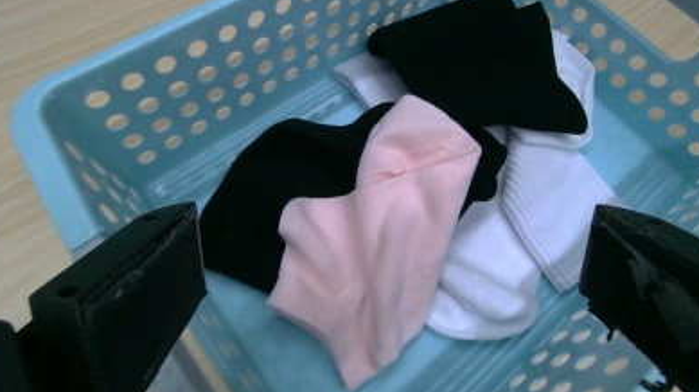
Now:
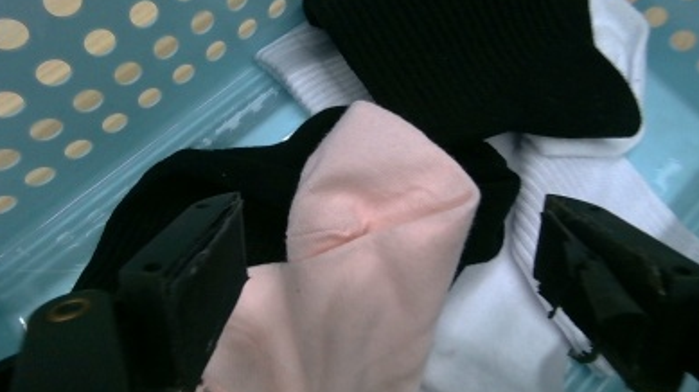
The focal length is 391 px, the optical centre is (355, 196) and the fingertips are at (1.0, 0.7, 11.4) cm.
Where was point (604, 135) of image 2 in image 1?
[563, 131]
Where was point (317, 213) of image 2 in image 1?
[379, 156]
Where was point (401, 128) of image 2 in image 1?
[433, 111]
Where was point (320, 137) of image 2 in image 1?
[379, 118]
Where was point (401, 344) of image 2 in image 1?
[428, 241]
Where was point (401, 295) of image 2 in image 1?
[430, 210]
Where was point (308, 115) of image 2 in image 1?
[366, 109]
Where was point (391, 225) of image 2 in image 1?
[426, 166]
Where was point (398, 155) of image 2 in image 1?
[431, 125]
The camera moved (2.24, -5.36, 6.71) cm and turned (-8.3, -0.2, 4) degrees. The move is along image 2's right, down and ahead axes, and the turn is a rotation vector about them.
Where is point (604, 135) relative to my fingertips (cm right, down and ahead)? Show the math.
Match in image 1: (563, 131)
Lens distortion: small
Corrected for the turn = (563, 131) rotated by (8.3, 0.2, -4) degrees = (566, 56)
Shift in y = 56 - 135 = -79 px
Pixels from centre = 56 - 196 = -140 px
Depth = (focal length * move down - pixels from centre * move ahead) / shift = (391 * (-5.36) - (-140) * 6.71) / (-79) = (-2095.76 - (-939.4)) / (-79) = -1156.36 / (-79) = 14.6 cm
Right of the camera = (x - centre x) * depth / focal length = (604 - 355) * 14.6 / 391 = 9.3 cm
Down from the camera = (y - centre y) * depth / focal length = (135 - 196) * 14.6 / 391 = -2.3 cm
Offset = (right, down, depth) - fingertips = (9.3, -2.3, 14.6) - (1.0, 0.7, 11.4) = (8.3, -3.0, 3.2) cm
Is that point where the fingertips would close? no
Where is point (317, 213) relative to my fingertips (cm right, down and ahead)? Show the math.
Match in image 1: (379, 156)
Lens distortion: small
Corrected for the turn = (379, 156) rotated by (8.3, 0.2, -4) degrees = (376, 96)
Shift in y = 96 - 213 = -117 px
Pixels from centre = 96 - 196 = -100 px
Depth = (focal length * move down - pixels from centre * move ahead) / shift = (391 * (-5.36) - (-100) * 6.71) / (-117) = (-2095.76 - (-671)) / (-117) = -1424.76 / (-117) = 12.2 cm
Right of the camera = (x - centre x) * depth / focal length = (317 - 355) * 12.2 / 391 = -1.2 cm
Down from the camera = (y - centre y) * depth / focal length = (213 - 196) * 12.2 / 391 = 0.5 cm
Offset = (right, down, depth) - fingertips = (-1.2, 0.5, 12.2) - (1.0, 0.7, 11.4) = (-2.2, -0.2, 0.8) cm
Is that point where the fingertips would close? maybe
